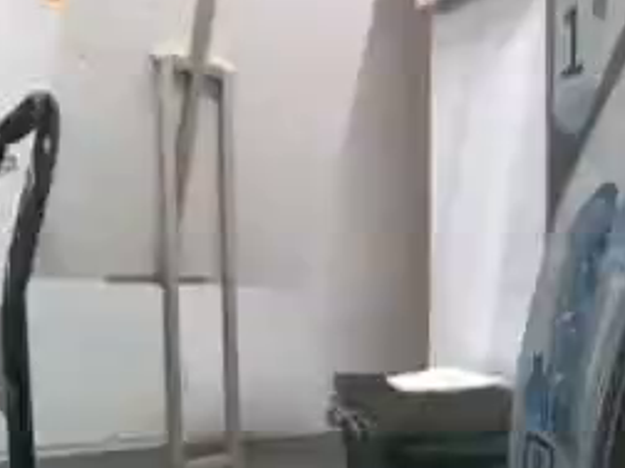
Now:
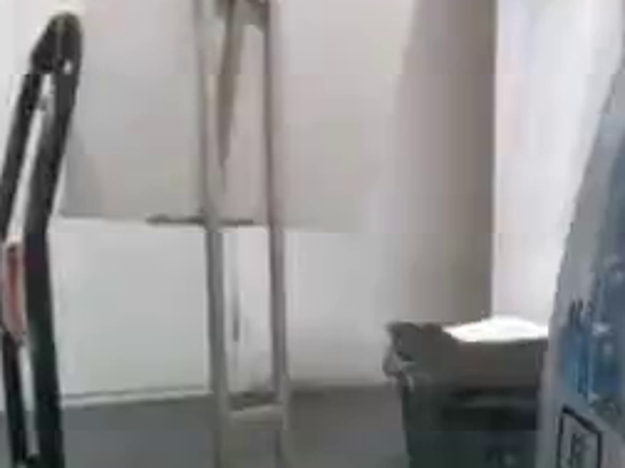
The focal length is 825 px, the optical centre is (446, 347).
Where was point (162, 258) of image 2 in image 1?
[114, 314]
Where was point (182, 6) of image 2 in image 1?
[142, 82]
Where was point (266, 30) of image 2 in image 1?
[220, 103]
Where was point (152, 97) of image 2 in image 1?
[113, 165]
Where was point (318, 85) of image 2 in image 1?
[269, 153]
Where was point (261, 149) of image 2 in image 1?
[215, 212]
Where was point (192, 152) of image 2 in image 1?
[150, 215]
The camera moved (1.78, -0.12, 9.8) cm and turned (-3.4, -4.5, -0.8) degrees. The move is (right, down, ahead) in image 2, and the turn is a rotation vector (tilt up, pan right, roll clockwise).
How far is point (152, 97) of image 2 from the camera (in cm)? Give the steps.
Same point in image 1: (113, 165)
Lens distortion: small
Corrected for the turn = (113, 165) rotated by (3.4, 4.5, 0.8) degrees = (185, 115)
Parallax in x = 185 − 152 = 33 px
Pixels from centre = 185 − 446 = -261 px
Depth = (focal length × move right − pixels from centre × move ahead) / parallax = (825 × 1.78 − (-261) × 9.8) / 33 = (1468.5 − (-2557.8)) / 33 = 4026.3 / 33 = 122.0 cm
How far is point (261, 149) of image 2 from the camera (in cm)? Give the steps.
Same point in image 1: (215, 212)
Lens distortion: small
Corrected for the turn = (215, 212) rotated by (3.4, 4.5, 0.8) degrees = (284, 161)
Parallax in x = 284 − 261 = 23 px
Pixels from centre = 284 − 446 = -162 px
Depth = (focal length × move right − pixels from centre × move ahead) / parallax = (825 × 1.78 − (-162) × 9.8) / 23 = (1468.5 − (-1587.6)) / 23 = 3056.1 / 23 = 132.9 cm
